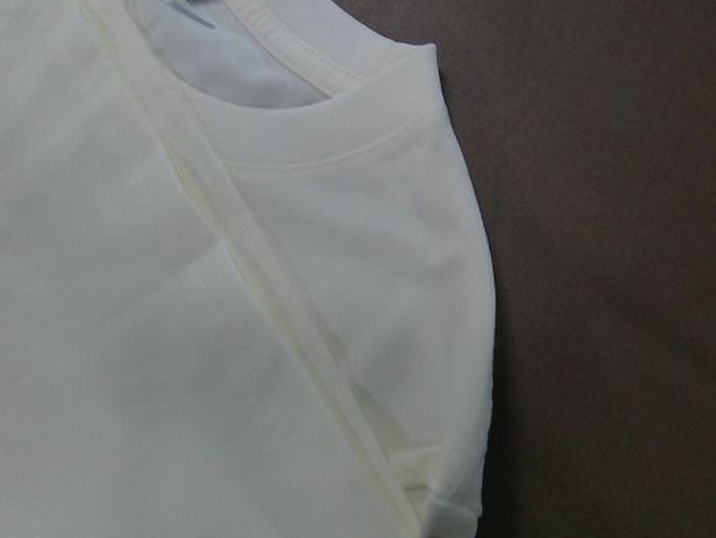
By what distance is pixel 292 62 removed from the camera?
211mm

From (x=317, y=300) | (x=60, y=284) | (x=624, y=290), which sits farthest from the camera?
(x=60, y=284)

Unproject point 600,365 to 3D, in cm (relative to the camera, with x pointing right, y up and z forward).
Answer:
(6.7, -2.7, 16.8)

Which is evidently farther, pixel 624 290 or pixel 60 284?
pixel 60 284

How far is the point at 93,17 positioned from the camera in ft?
0.777

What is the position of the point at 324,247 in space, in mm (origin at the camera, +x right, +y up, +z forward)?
(-11, 7, 195)

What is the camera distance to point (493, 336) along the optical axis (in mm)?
175

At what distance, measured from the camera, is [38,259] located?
22.1 cm

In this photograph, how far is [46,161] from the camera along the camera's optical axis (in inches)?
9.02

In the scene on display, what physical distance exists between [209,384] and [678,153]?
0.157m

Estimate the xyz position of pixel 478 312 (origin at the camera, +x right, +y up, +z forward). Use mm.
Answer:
(35, -13, 177)

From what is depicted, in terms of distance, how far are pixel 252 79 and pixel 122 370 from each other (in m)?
0.108

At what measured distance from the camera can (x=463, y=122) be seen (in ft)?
0.630

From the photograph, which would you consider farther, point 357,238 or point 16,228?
point 16,228

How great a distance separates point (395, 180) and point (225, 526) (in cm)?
11.7

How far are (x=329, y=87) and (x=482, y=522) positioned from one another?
14.3cm

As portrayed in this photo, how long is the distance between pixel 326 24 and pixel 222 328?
11.0 cm

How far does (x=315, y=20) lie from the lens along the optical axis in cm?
21.2

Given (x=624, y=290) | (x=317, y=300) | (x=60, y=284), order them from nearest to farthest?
(x=624, y=290), (x=317, y=300), (x=60, y=284)

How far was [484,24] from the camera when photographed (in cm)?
19.7

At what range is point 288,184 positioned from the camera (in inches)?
7.99

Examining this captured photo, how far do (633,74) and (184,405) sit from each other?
0.566 feet

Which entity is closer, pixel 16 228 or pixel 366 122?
pixel 366 122
